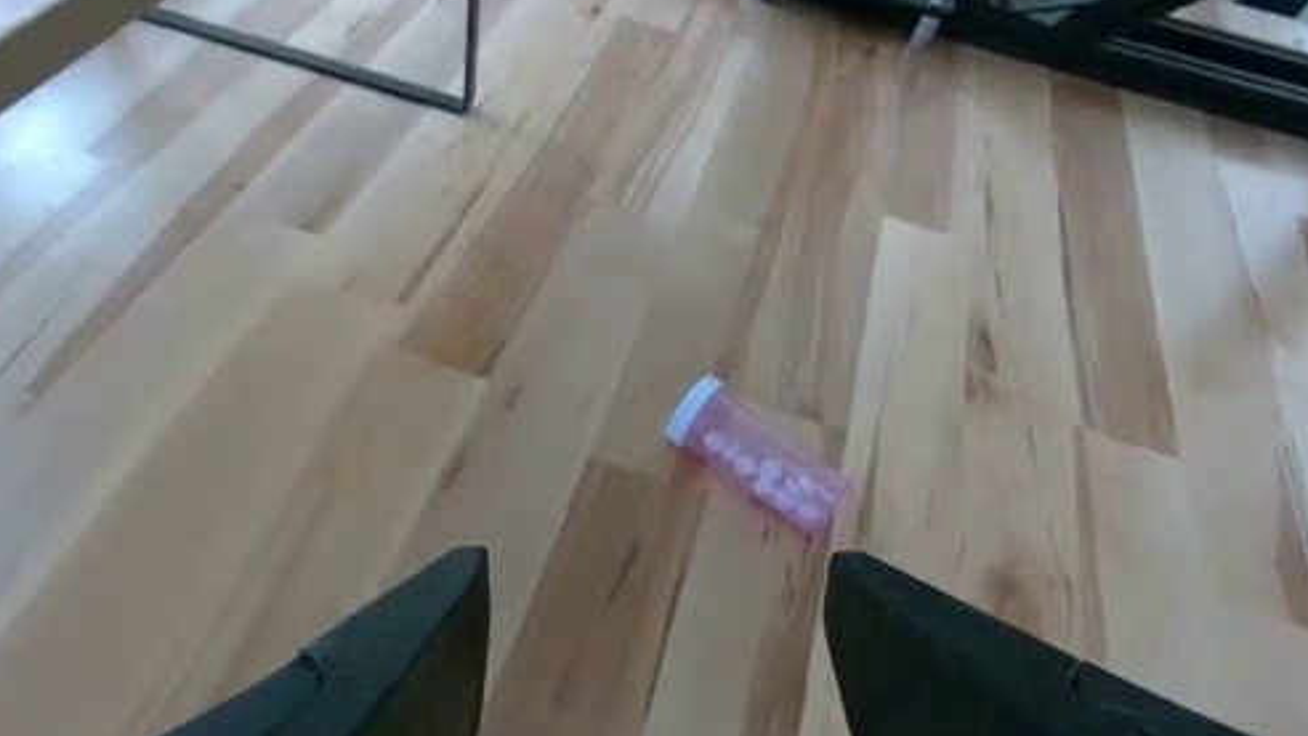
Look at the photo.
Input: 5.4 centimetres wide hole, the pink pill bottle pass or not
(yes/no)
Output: Yes.
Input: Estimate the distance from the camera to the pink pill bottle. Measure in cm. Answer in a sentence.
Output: The camera is separated from the pink pill bottle by 29.8 centimetres.
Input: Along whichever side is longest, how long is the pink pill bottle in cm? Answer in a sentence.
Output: The physical length of the pink pill bottle comes to roughly 6.4 centimetres.
